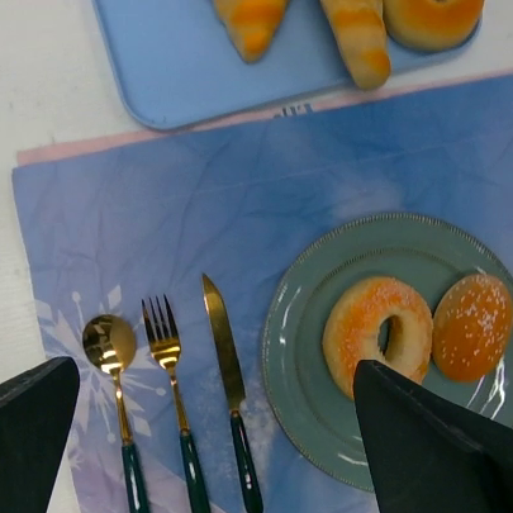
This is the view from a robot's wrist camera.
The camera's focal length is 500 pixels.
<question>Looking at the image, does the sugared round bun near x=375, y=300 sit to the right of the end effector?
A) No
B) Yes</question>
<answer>B</answer>
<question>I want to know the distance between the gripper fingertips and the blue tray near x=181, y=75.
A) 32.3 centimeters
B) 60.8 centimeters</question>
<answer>A</answer>
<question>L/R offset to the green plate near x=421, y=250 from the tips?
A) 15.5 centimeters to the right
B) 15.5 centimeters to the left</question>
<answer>A</answer>
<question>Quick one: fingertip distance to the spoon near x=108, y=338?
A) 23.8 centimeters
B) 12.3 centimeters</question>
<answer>A</answer>
